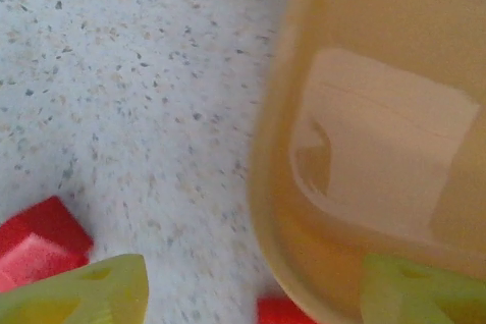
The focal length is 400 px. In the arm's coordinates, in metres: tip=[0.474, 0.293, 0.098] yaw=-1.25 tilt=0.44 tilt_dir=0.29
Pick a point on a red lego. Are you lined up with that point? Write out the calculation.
Red lego: pixel (40, 244)
Going straight down, the gripper lands at: (248, 200)
Error right in the image ≈ -0.079 m
Error up in the image ≈ -0.011 m
Image right, in the arm's axes = (cos(yaw), sin(yaw)) = (cos(-1.25), sin(-1.25)) = (0.315, -0.949)
Image up, in the arm's axes = (-sin(yaw), cos(yaw)) = (0.949, 0.315)
Move = error right * image right + error up * image up = -0.079 * (0.315, -0.949) + (-0.011) * (0.949, 0.315) = (-0.035, 0.072) m
Target = tip + move = (0.474, 0.293) + (-0.035, 0.072) = (0.439, 0.365) m
Length of the move = sqrt((-0.035)^2 + 0.072^2) = 0.080 m
Lined up (within 0.02 m)? 0.080 >= 0.02, so no
